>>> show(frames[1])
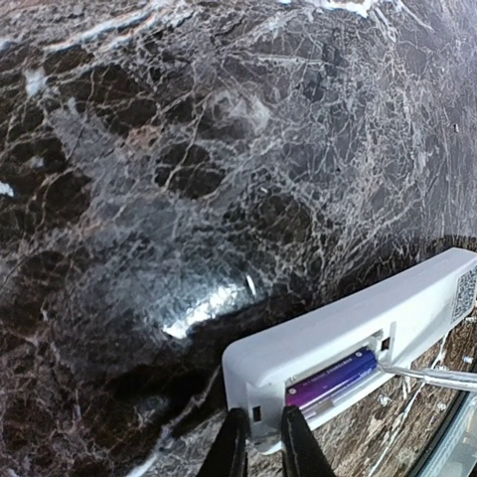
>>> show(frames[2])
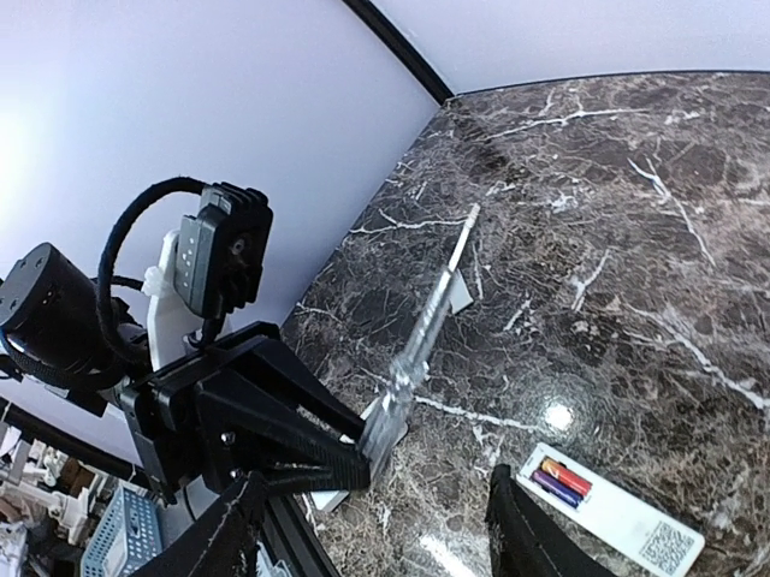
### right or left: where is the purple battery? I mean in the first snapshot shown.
right

